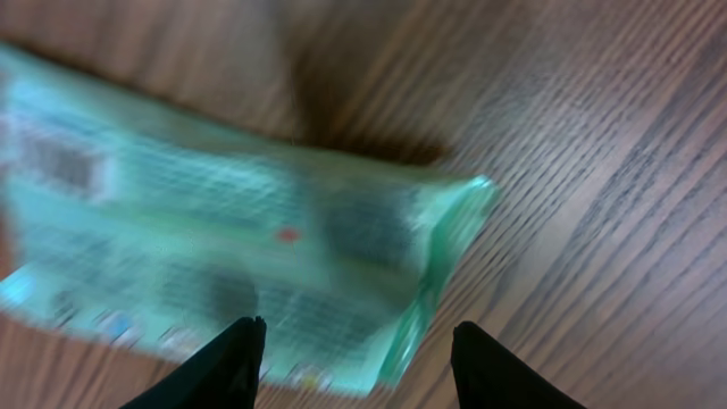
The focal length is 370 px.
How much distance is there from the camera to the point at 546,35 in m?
0.094

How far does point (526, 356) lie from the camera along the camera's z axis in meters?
0.139

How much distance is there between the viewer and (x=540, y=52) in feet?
0.314

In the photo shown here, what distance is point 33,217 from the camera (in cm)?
10.4

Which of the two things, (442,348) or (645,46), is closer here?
(645,46)

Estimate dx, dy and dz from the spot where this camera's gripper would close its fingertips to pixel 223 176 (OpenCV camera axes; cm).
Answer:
(-3.5, -4.2, 0.0)

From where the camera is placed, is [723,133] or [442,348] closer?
[723,133]

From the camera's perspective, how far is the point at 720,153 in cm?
10.8

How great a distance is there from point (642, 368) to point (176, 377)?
6.54 inches

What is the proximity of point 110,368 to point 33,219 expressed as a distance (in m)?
0.066

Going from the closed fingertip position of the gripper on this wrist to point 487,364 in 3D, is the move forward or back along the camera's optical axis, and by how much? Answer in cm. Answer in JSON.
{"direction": "back", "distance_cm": 2.5}

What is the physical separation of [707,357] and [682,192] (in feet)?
0.249

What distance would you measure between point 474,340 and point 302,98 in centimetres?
7.3

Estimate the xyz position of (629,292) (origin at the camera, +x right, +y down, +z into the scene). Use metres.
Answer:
(0.094, 0.031, 0.128)

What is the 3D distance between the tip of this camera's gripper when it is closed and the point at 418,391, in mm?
69

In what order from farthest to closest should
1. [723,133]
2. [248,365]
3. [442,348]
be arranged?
[442,348] > [723,133] > [248,365]

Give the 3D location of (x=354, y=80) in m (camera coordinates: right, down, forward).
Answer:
(-0.001, -0.033, 0.098)

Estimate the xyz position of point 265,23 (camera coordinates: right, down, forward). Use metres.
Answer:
(-0.024, -0.045, 0.092)

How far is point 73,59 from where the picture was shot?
9.4 centimetres

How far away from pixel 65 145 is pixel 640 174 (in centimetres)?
16.2

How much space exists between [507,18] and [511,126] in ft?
0.092

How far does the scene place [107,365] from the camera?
5.36 inches

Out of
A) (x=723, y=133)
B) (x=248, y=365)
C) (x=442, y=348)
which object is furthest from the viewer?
(x=442, y=348)

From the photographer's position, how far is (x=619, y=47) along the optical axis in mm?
96

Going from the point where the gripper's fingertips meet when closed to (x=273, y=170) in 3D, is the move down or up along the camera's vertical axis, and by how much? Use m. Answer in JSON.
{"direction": "up", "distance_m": 0.043}

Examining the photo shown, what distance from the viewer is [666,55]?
9.7 cm

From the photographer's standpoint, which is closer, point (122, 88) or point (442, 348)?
point (122, 88)
